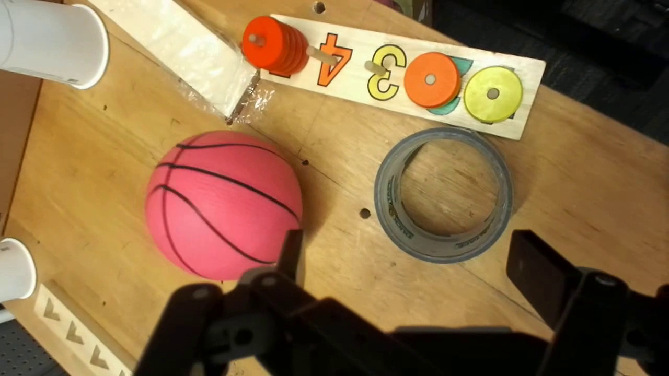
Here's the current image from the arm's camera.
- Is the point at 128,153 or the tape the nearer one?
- the tape
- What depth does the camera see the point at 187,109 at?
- 0.386 meters
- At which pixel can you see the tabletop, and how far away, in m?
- 100,157, 0.447 meters
